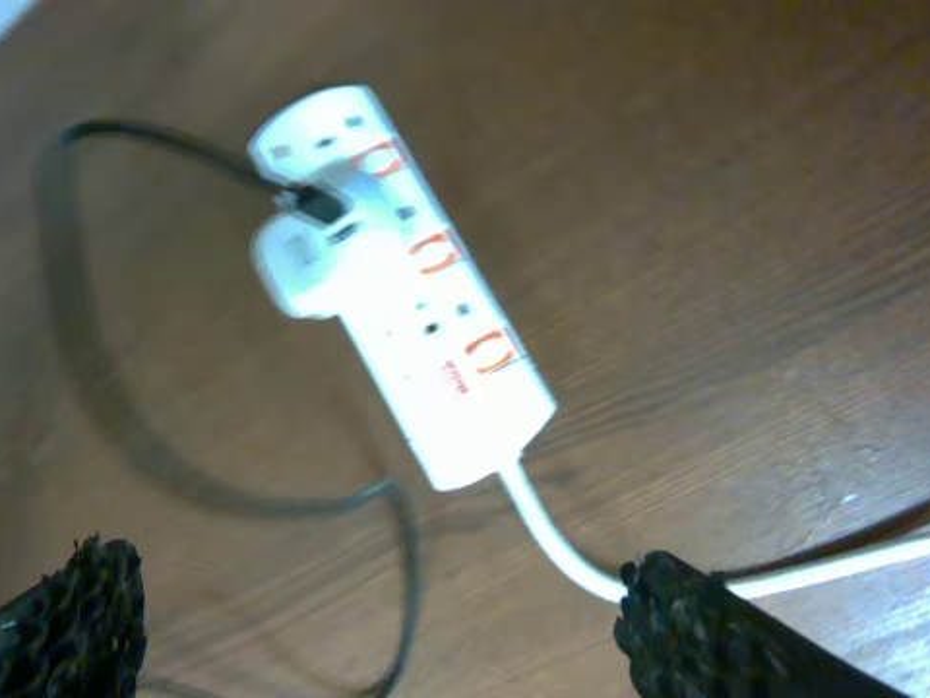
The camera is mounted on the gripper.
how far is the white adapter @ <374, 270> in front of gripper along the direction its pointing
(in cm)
20.3

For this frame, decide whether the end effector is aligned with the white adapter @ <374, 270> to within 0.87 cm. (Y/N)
N

